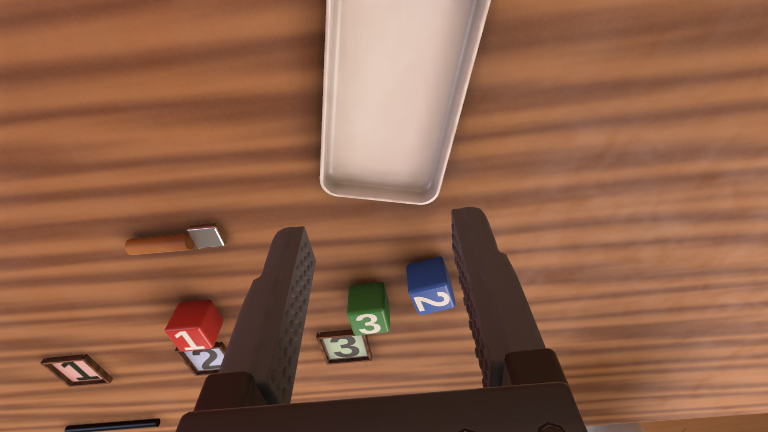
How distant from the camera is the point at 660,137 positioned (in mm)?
312

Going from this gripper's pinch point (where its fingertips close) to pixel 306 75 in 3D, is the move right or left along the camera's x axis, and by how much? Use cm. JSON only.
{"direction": "left", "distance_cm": 5.5}

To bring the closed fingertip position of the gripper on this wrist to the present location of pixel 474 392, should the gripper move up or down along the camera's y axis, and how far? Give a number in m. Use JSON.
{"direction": "down", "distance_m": 0.023}

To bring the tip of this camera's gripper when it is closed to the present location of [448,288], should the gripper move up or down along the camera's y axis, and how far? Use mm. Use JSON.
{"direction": "down", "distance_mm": 63}

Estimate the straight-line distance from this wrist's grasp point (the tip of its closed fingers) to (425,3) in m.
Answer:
0.189

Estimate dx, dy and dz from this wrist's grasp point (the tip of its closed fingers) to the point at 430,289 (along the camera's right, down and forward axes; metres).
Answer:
(0.046, 0.063, 0.232)

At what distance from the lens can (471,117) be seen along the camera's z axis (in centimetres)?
29.9

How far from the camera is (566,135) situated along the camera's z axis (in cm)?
31.0

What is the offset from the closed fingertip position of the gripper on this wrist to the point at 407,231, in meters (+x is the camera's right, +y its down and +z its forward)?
(0.024, 0.008, 0.239)

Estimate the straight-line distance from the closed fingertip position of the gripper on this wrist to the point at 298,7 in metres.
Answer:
0.196

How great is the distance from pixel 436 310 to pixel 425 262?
0.049 m

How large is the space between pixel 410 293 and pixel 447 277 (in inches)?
1.56

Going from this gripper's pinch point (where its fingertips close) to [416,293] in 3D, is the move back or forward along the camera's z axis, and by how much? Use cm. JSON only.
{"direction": "forward", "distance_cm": 23.5}

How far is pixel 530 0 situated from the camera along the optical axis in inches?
9.85

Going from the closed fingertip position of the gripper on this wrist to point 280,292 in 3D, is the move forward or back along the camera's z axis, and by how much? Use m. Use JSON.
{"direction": "back", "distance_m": 0.027}

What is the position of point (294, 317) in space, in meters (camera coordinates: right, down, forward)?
(-0.025, 0.028, 0.106)

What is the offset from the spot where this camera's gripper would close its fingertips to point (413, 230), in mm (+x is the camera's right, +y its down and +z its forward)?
(30, 7, 239)

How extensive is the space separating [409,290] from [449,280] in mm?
46

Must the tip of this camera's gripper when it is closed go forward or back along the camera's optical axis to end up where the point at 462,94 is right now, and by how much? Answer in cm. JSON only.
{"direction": "forward", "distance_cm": 13.8}

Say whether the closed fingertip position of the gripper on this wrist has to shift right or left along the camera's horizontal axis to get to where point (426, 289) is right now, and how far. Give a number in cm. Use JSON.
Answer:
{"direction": "right", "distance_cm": 4.2}
